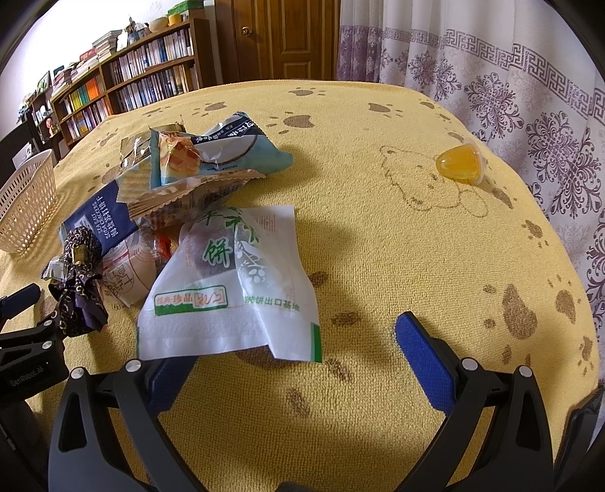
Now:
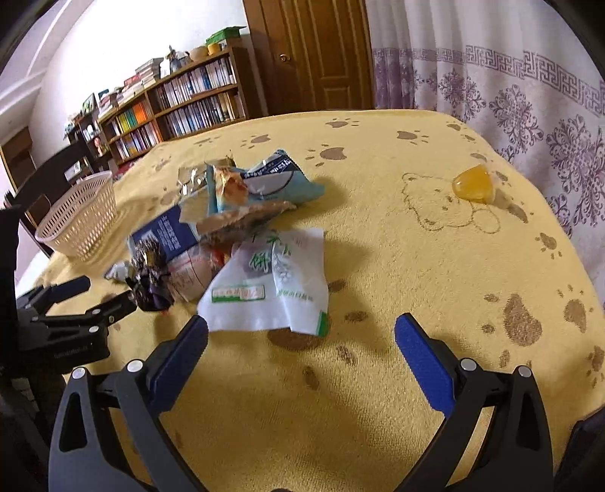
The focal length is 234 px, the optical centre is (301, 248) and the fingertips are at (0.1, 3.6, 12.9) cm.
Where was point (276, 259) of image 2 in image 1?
[241, 250]
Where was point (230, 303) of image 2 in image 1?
[180, 314]
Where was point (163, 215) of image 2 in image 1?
[98, 194]
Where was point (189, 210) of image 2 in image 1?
[128, 187]
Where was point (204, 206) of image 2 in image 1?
[146, 180]
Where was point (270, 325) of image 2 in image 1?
[240, 344]
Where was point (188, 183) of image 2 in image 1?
[130, 155]
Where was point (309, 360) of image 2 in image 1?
[293, 381]
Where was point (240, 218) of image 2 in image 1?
[189, 192]
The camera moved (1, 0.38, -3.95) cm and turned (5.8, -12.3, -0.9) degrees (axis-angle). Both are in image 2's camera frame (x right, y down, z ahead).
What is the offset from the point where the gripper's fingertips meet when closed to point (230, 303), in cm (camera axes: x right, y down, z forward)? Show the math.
Match in image 1: (180, 314)
Lens distortion: too large to triangulate
Depth ≈ 12.5 cm
Right of the camera ≈ -4.0 cm
Down from the camera ≈ 3.1 cm
Offset = (right, down, depth) - fingertips = (-4.0, 3.1, 12.5) - (0.1, 3.6, 12.9) = (-4.1, -0.5, -0.4) cm
Between the fingers? maybe
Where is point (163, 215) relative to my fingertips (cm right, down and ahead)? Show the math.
Match in image 1: (98, 194)
Lens distortion: too large to triangulate
Depth ≈ 19.7 cm
Right of the camera ≈ -13.4 cm
Down from the camera ≈ -3.3 cm
Offset = (right, down, depth) - fingertips = (-13.4, -3.3, 19.7) - (0.1, 3.6, 12.9) = (-13.5, -6.9, 6.8) cm
Between the fingers? no
